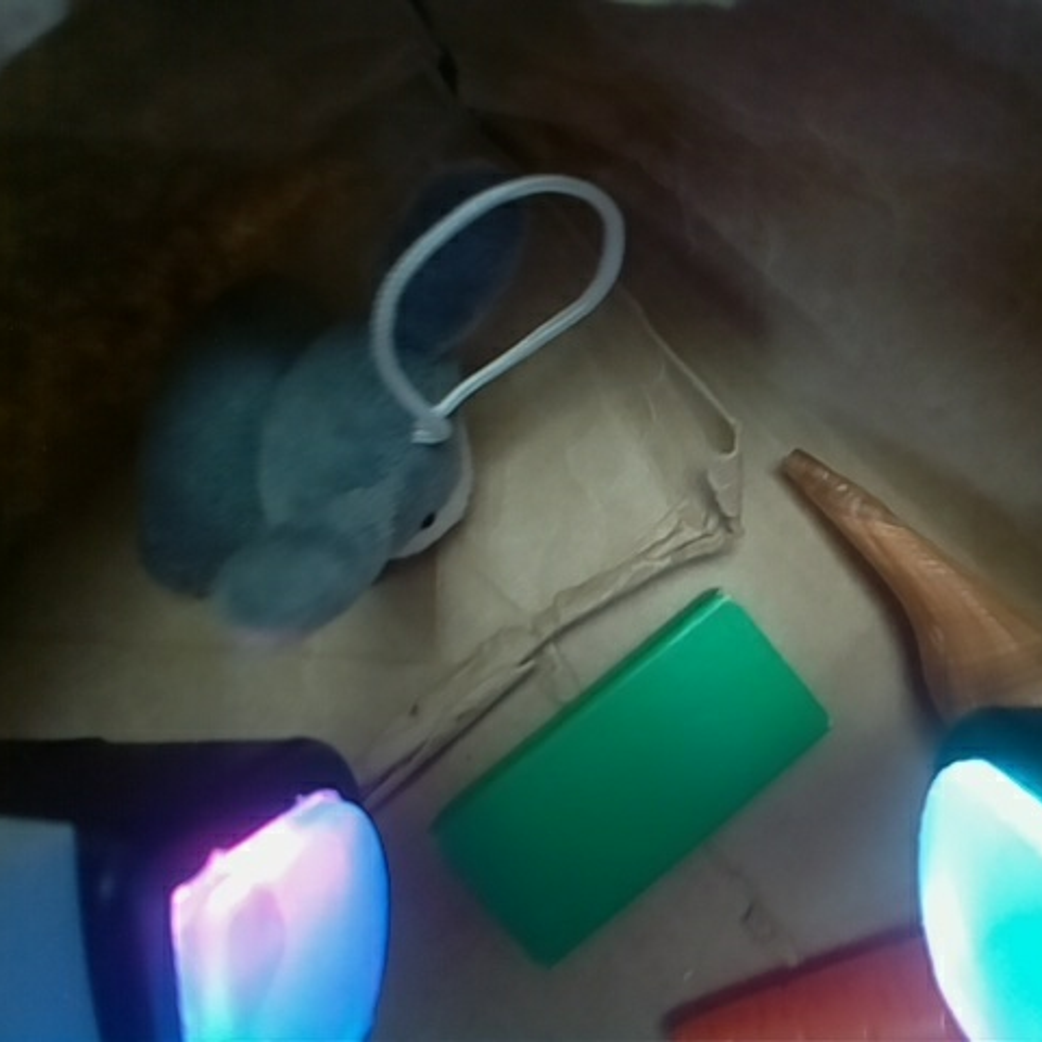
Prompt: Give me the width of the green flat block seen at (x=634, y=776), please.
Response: Approximately 3.0 cm

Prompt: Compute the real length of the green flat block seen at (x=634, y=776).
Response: Approximately 6.1 cm

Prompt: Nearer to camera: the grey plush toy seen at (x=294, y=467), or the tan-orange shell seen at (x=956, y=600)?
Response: The grey plush toy

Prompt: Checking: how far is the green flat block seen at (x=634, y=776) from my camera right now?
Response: Approximately 11.4 cm

